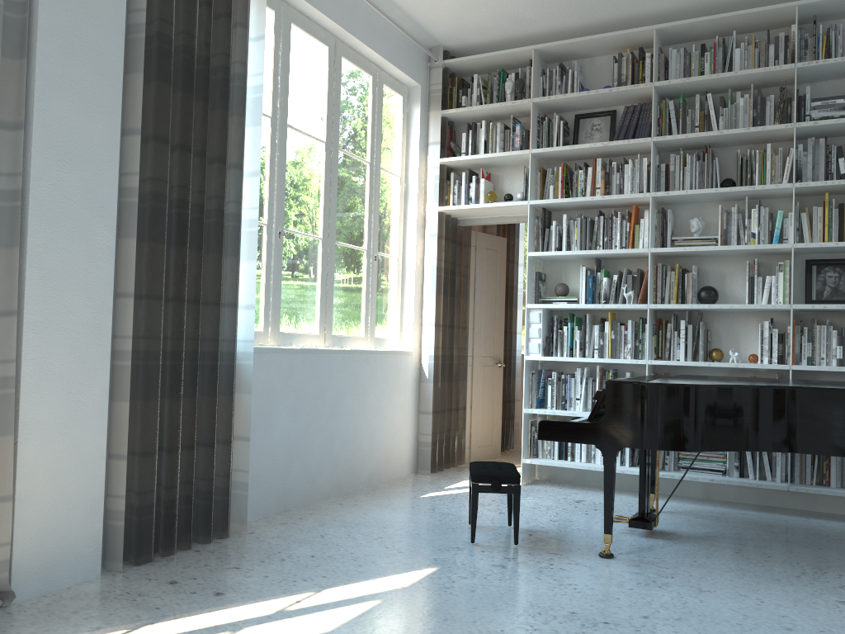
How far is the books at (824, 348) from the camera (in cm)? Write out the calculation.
Edge pixels: (823, 325), (823, 366)
Physical size ~ 25.5 cm
Apparent size = 366 - 325 = 41 px
Focal length ~ 730 px
Distance from the camera = focal length * physical size / apparent size = 730 * 25.5 / 41 = 454.0 cm
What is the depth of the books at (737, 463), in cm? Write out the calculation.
Edge pixels: (737, 451), (737, 478)
Physical size ~ 16.8 cm
Apparent size = 478 - 451 = 27 px
Distance from the camera = focal length * physical size / apparent size = 730 * 16.8 / 27 = 454.2 cm
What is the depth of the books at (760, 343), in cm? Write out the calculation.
Edge pixels: (761, 322), (760, 364)
Physical size ~ 26.5 cm
Apparent size = sqrt((761 - 760)**2 + (364 - 322)**2) = 42 px
Distance from the camera = focal length * physical size / apparent size = 730 * 26.5 / 42 = 460.6 cm
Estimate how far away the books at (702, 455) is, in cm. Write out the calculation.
Edge pixels: (678, 454), (726, 454)
Physical size ~ 31.3 cm
Apparent size = 726 - 678 = 48 px
Distance from the camera = focal length * physical size / apparent size = 730 * 31.3 / 48 = 476.0 cm
